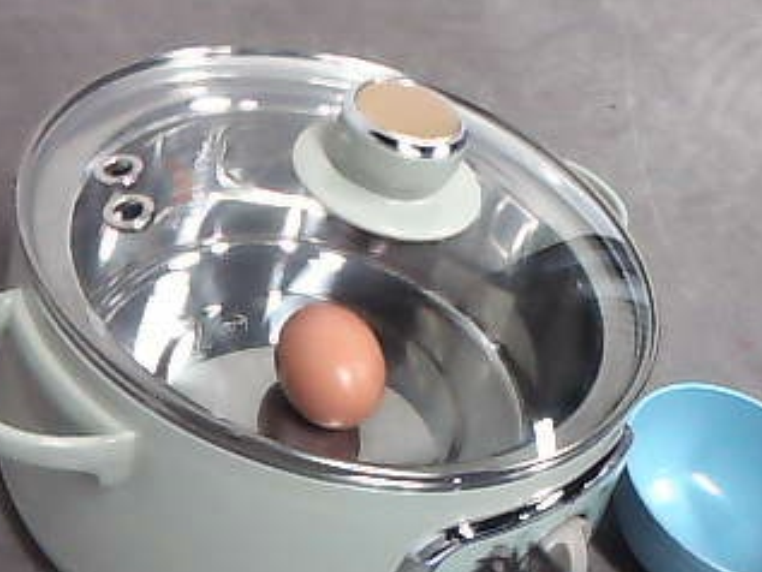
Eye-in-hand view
Relative to the camera, the lid located at [215, 191] sits at a depth of 45.6 centimetres.
The span of the lid located at [215, 191] along its longest direction is 23.4 centimetres.
The true width of the brown egg located at [332, 366] is 4.2 centimetres.
